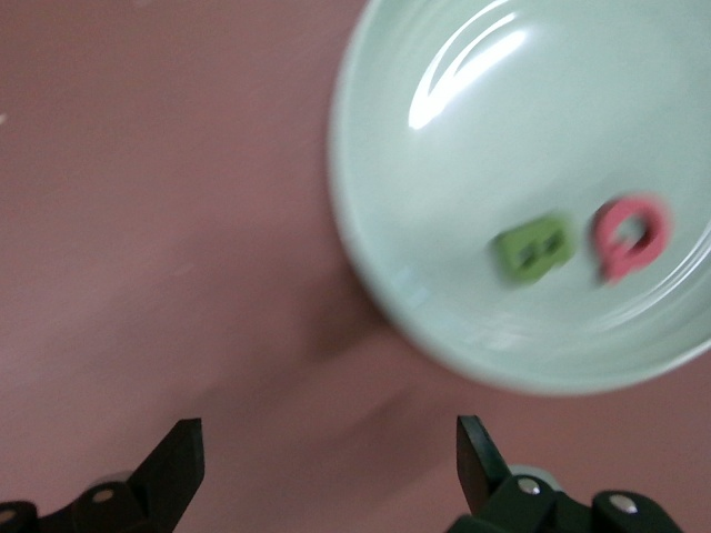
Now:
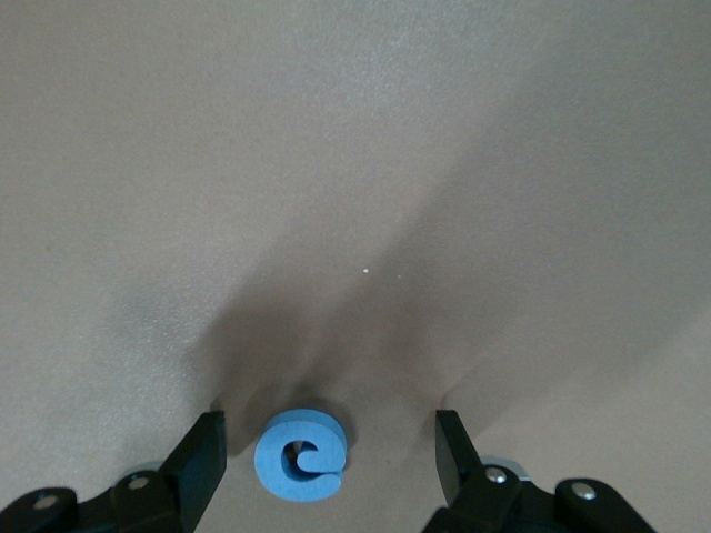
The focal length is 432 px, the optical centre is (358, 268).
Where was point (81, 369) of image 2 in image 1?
out of view
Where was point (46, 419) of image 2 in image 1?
out of view
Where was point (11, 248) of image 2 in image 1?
out of view
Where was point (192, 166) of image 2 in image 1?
out of view
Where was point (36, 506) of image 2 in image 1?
on the gripper
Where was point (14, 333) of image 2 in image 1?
out of view
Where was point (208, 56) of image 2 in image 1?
out of view
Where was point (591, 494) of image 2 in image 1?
on the gripper
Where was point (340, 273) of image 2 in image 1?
out of view
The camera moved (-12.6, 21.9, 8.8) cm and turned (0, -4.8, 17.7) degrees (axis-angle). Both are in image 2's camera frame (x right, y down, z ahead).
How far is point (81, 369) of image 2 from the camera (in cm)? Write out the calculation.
Same point in image 1: out of view, so can't triangulate
Depth by eye ≈ 15.2 cm
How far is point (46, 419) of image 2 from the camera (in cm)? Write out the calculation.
Same point in image 1: out of view, so can't triangulate
Depth by eye ≈ 15.6 cm
